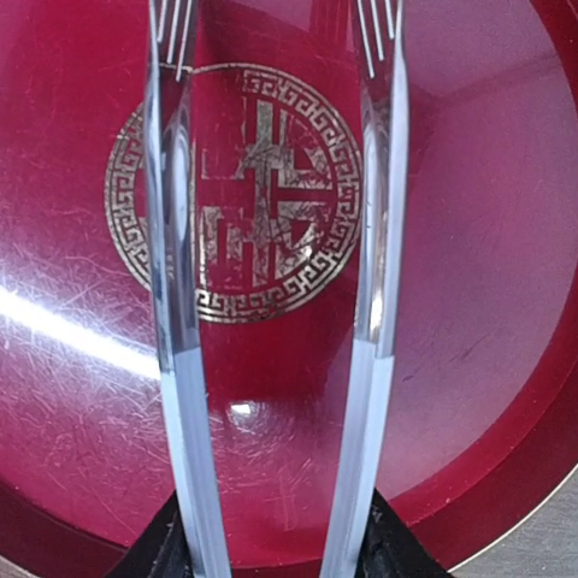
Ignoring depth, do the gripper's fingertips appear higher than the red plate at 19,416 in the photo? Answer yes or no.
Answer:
No
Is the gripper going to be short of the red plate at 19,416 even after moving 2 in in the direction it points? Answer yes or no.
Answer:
No
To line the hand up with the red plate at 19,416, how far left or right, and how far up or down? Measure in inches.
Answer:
Left: 3.4 in, then up: 0.0 in
